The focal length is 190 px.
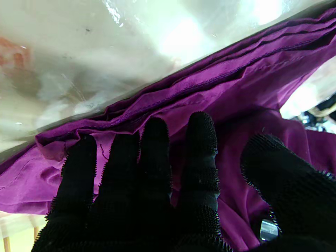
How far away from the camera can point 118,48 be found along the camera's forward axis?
7.8 cm

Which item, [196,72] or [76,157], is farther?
[196,72]

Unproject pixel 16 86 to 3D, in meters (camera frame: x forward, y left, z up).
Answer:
(0.068, 0.060, 0.016)

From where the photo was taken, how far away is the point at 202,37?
0.098 meters

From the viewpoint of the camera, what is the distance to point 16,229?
33.7 centimetres

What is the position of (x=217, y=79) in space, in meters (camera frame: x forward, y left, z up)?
(0.131, -0.032, 0.031)

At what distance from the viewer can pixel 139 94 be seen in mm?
112

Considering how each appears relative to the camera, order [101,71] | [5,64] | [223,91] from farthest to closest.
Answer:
1. [223,91]
2. [101,71]
3. [5,64]

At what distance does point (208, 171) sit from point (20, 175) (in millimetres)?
122

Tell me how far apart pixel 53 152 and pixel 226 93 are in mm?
132

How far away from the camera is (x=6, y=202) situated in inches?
5.39

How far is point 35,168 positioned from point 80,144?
5.0cm

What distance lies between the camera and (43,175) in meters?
0.131

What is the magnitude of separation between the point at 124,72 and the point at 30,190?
126 mm

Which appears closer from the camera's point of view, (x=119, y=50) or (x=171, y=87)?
(x=119, y=50)

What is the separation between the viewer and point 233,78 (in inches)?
5.43

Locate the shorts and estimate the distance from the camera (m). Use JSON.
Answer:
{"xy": [204, 87], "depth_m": 0.131}

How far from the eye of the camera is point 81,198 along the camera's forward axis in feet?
0.274
